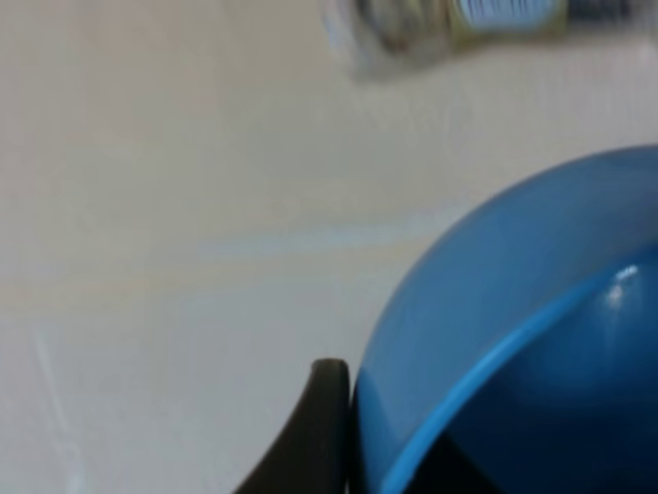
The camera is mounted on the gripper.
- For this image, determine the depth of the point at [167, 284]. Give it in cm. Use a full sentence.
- The z-distance from the camera to the point at [167, 284] is 22.3 centimeters.
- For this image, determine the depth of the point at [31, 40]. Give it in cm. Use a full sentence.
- The z-distance from the camera to the point at [31, 40] is 22.5 centimeters.
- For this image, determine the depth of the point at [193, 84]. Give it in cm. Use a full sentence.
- The z-distance from the camera to the point at [193, 84] is 21.9 centimeters.
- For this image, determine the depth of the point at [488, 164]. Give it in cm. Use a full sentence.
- The z-distance from the camera to the point at [488, 164] is 21.3 centimeters.
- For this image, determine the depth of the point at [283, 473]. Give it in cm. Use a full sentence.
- The z-distance from the camera to the point at [283, 473] is 8.2 centimeters.
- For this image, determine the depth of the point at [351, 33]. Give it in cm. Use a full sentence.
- The z-distance from the camera to the point at [351, 33] is 22.1 centimeters.
